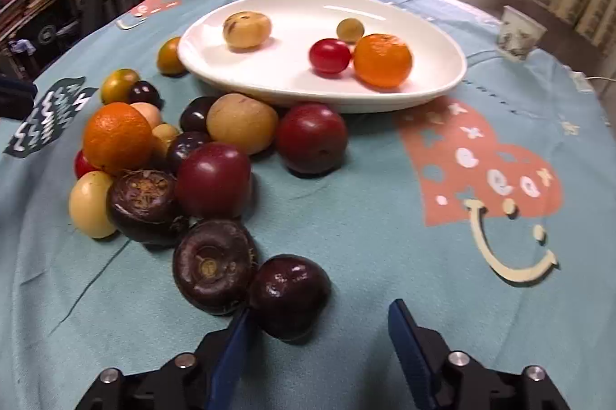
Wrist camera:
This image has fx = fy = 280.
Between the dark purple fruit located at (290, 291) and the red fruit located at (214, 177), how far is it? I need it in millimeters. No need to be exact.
60
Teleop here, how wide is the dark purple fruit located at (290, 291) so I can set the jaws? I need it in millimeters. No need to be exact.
30
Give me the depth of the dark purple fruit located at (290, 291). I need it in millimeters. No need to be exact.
102
